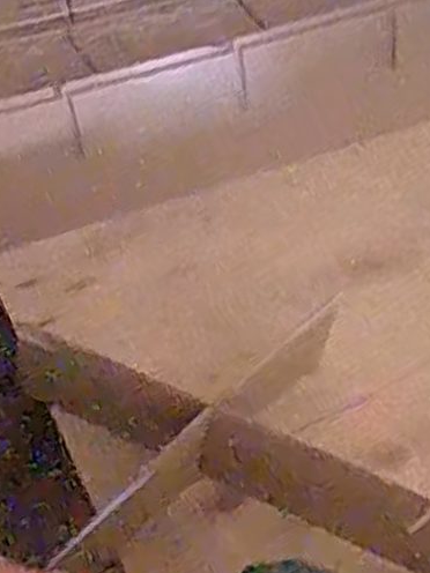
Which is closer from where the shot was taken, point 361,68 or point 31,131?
point 31,131

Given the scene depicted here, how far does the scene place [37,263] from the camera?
0.63 meters

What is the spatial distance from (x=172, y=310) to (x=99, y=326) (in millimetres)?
55

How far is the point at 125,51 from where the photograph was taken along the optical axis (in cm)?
59.7

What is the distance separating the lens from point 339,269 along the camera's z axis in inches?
26.00

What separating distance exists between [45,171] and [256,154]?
6.42 inches

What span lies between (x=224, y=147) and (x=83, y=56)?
13.0 cm

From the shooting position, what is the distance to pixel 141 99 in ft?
2.00

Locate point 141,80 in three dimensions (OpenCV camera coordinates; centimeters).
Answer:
(-5.2, -14.5, 60.1)

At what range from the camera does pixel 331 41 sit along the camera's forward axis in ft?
2.10

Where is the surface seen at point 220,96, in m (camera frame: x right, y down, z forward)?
(0.004, -0.139, 0.629)

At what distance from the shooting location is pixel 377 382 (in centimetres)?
62.7

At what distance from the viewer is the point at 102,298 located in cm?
63.6

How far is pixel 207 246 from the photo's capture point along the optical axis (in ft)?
2.15

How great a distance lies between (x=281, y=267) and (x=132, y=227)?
11.7cm

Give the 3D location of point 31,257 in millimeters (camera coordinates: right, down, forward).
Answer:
(-136, -22, 635)

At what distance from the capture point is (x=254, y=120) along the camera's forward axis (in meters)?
0.65

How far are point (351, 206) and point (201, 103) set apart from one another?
14.5 cm

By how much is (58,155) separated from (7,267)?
9.1 cm
